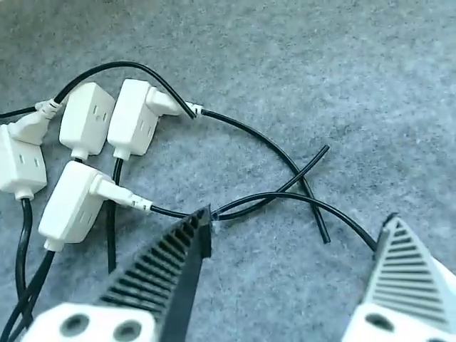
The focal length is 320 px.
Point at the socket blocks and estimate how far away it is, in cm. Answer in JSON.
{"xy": [85, 118], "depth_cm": 21.6}
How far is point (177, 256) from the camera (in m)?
0.10
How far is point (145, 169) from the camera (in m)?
0.21
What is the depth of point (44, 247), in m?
0.19
